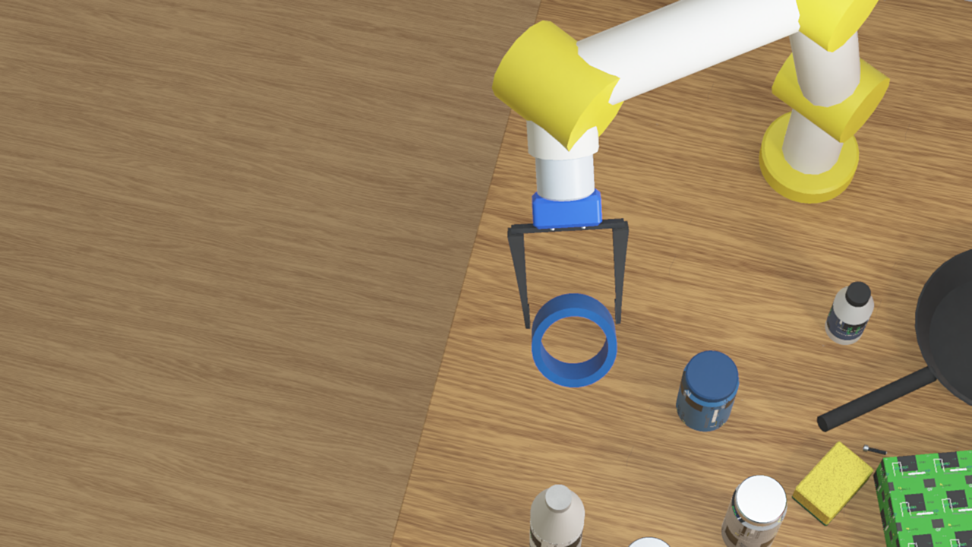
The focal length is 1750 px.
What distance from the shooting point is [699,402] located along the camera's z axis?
2.138m

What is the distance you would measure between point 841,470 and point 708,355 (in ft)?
0.718

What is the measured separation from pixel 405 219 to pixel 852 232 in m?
0.947

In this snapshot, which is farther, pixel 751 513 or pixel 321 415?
pixel 321 415

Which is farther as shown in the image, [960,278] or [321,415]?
[321,415]

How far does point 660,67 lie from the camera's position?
6.050 ft

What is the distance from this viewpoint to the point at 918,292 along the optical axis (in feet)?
7.550

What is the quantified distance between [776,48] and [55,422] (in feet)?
4.342

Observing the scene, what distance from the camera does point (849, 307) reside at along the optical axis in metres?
2.193

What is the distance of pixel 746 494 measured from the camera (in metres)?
2.043

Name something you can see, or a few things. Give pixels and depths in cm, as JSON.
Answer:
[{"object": "sponge", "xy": [832, 483], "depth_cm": 215.2}, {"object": "jar", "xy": [755, 513], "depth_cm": 203.3}]

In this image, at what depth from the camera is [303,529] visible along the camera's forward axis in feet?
9.225

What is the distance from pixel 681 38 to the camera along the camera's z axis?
1.835 metres

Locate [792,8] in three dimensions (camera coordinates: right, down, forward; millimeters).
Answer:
(320, -276, 1830)

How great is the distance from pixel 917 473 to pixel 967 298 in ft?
0.945

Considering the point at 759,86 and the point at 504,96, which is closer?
the point at 504,96

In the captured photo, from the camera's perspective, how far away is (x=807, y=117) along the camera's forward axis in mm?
2207

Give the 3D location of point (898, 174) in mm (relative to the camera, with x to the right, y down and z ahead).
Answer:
(559, -134, 2377)
